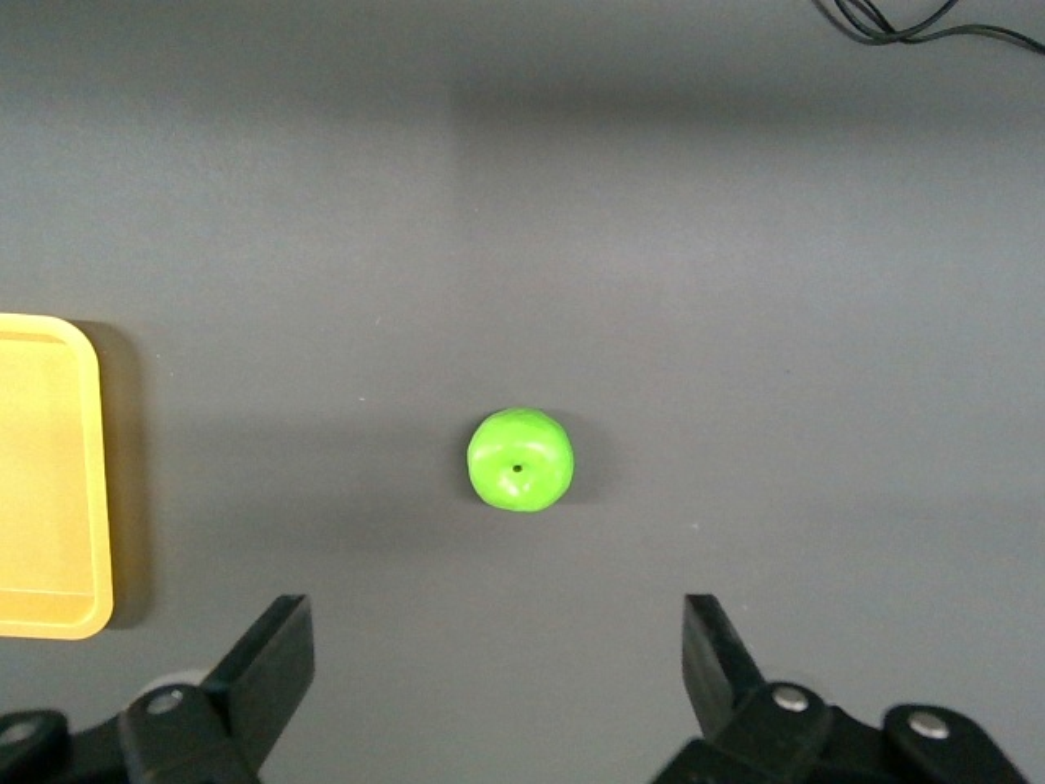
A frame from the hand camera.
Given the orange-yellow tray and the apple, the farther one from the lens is the orange-yellow tray.
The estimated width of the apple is 7.7 cm.
